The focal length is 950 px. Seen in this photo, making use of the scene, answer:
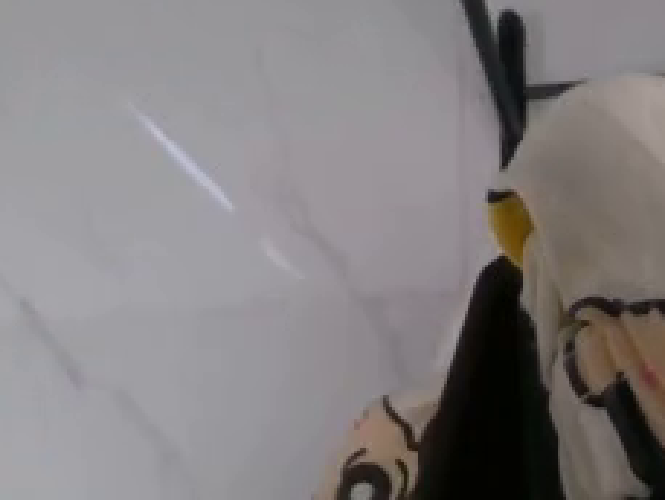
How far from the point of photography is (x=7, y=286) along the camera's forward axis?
1.367m

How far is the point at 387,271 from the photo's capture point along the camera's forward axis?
1.242 meters

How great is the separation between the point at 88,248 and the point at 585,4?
76.6cm

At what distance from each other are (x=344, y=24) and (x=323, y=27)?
30mm

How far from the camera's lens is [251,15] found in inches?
55.80

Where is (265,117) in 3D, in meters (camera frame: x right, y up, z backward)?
(-0.086, 0.183, -1.358)

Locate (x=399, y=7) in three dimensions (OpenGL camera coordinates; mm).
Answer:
(102, 346, -1364)

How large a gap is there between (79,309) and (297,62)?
1.496 feet

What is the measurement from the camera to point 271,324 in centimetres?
125.5

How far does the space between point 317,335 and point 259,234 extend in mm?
168

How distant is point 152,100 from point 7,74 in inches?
9.36

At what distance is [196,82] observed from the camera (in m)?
1.403

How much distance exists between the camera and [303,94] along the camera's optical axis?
1355 mm

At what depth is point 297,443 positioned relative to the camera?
1.193 metres

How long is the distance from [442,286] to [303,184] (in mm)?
245

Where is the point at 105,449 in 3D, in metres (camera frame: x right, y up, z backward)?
(-0.284, -0.259, -1.252)

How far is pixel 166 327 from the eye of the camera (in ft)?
4.227

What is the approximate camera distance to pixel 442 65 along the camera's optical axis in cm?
131.7
